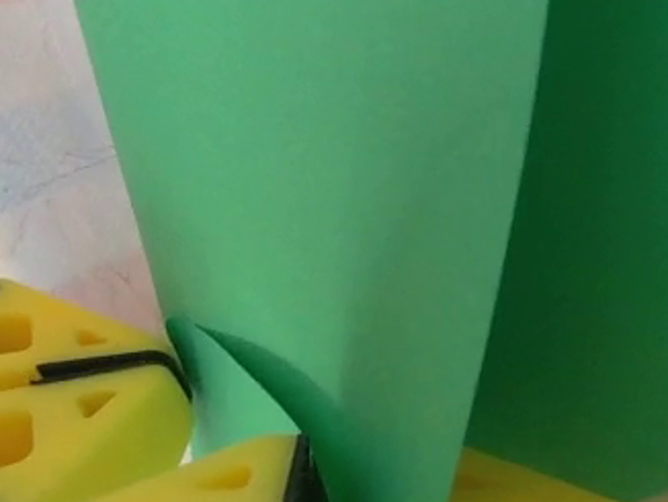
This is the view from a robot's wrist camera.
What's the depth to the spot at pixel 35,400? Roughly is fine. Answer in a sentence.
I'd say 0.13 m.

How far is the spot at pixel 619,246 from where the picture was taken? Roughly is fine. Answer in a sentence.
I'd say 0.07 m.

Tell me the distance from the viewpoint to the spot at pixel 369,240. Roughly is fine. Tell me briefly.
0.09 m, roughly.

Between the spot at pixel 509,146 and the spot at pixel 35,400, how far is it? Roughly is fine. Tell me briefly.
Estimated: 0.09 m.

